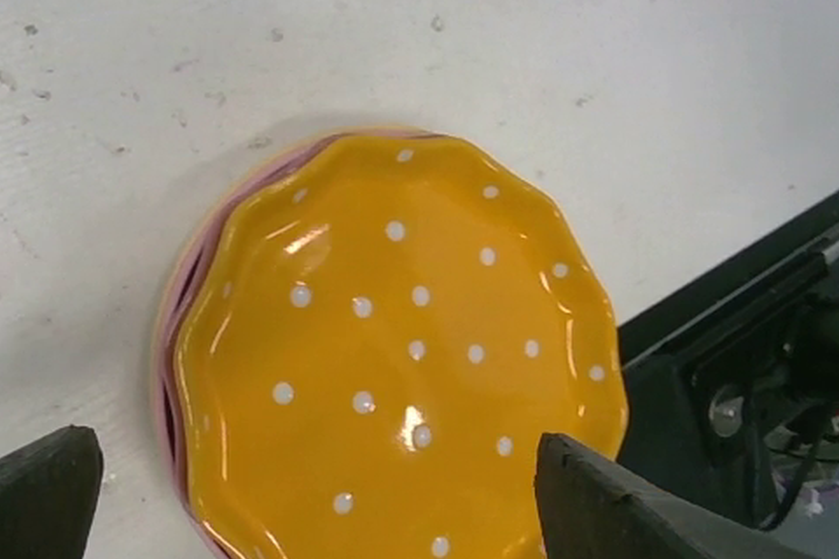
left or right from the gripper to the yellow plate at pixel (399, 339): Right
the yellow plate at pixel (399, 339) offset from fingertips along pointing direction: 11.1 cm
